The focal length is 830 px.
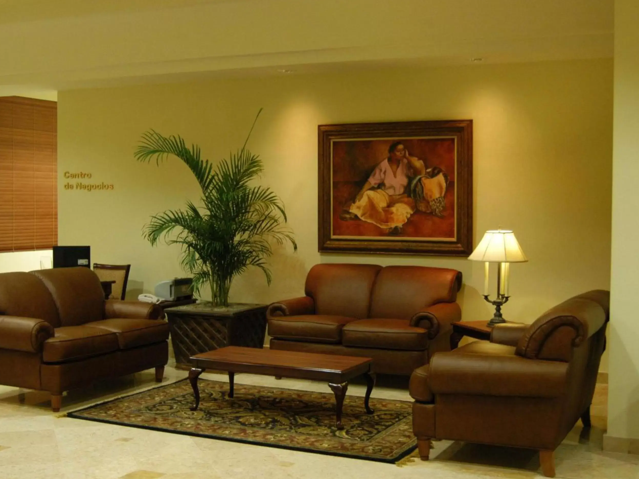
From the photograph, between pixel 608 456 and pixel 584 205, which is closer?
pixel 608 456

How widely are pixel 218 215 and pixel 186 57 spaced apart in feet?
5.23

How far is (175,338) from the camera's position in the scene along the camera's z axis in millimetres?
8180

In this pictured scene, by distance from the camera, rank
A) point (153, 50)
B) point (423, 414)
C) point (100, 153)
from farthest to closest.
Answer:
point (100, 153) → point (153, 50) → point (423, 414)

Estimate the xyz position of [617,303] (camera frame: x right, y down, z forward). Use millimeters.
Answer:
(1957, 421, 5421)

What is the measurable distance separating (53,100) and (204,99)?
400cm

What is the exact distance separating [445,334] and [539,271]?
1.11 meters

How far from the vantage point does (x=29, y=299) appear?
695 cm

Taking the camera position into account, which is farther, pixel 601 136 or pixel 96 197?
pixel 96 197

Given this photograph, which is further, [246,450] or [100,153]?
[100,153]

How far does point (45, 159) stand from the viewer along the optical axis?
39.6 feet

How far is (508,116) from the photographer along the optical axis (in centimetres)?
785

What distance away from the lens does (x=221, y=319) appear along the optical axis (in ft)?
25.9

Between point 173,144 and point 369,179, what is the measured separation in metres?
2.14

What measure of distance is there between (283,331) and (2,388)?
253 centimetres

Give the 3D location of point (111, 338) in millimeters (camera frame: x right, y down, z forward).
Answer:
(-1715, 819, 6804)

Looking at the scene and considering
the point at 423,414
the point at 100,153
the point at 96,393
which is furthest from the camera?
the point at 100,153

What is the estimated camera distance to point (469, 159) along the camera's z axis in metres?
7.95

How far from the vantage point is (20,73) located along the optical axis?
9.13 metres

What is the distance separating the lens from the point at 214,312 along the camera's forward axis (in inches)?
312

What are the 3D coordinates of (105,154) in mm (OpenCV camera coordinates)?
(-2545, -1015, 9815)

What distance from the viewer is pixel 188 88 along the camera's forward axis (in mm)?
9261

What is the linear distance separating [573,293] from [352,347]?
2146 mm
